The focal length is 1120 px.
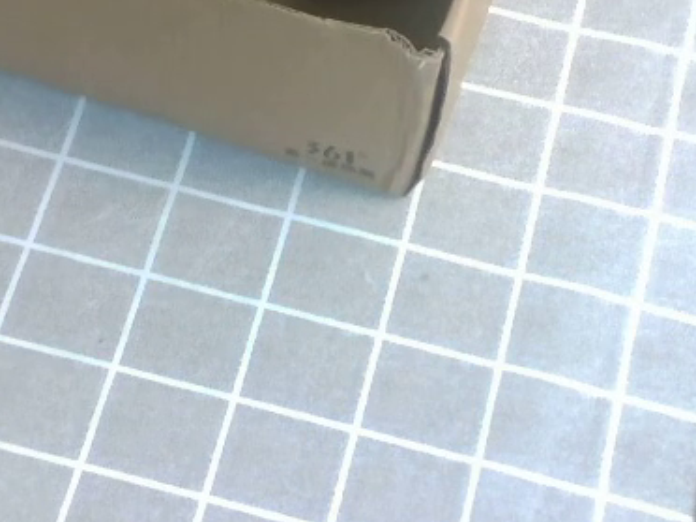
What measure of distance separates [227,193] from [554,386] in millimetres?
153

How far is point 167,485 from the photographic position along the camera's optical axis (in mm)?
422

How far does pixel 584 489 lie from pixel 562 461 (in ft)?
0.043

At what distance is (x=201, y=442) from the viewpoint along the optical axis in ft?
1.402

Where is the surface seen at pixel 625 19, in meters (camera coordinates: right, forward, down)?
(0.122, 0.497, -0.106)

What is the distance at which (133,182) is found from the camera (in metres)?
0.462

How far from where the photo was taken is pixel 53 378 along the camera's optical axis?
17.07 inches

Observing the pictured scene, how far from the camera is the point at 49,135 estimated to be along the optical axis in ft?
1.535

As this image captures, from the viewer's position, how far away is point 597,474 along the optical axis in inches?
16.89

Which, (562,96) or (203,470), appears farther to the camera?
(562,96)

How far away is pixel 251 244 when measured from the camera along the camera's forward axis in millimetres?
455

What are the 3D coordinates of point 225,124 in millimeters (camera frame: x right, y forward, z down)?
(-48, 444, -54)

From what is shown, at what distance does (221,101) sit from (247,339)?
93 mm

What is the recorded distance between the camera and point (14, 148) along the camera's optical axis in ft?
1.527

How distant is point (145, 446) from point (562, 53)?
0.795 feet

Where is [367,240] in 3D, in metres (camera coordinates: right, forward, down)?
(0.008, 0.458, -0.008)

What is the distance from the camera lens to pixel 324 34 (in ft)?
1.186

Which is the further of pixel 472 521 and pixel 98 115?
pixel 98 115

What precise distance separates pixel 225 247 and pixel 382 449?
10.3cm

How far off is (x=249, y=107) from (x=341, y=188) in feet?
0.196

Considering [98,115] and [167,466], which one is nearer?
[167,466]
